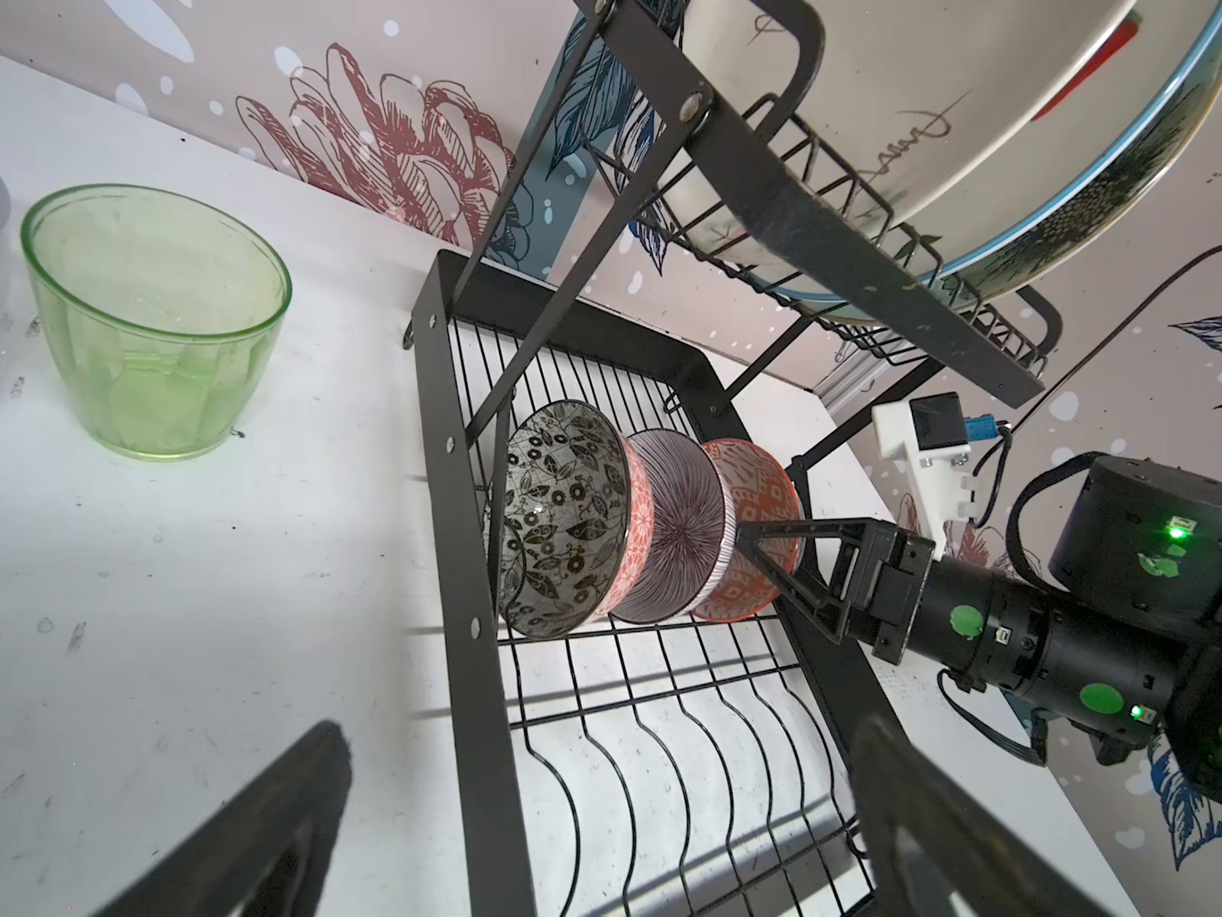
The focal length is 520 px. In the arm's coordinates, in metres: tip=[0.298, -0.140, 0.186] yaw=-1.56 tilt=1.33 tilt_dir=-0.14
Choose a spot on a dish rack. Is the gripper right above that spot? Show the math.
Dish rack: pixel (653, 746)
Spot straight below the gripper: (340, 902)
Error right in the picture ≈ 0.151 m
Error up in the picture ≈ 0.075 m
Picture right, in the arm's axes = (cos(yaw), sin(yaw)) = (cos(-1.56), sin(-1.56)) = (0.011, -1.000)
Picture up, in the arm's axes = (-sin(yaw), cos(yaw)) = (1.000, 0.011)
Move = error right × picture right + error up × picture up = 0.151 × (0.011, -1.000) + 0.075 × (1.000, 0.011) = (0.077, -0.150) m
Target = tip + move = (0.298, -0.140) + (0.077, -0.150) = (0.375, -0.290) m
Distance to move = √(0.077² + (-0.150)²) = 0.169 m
Lined up (within 0.02 m)? 0.169 ≥ 0.02, so no
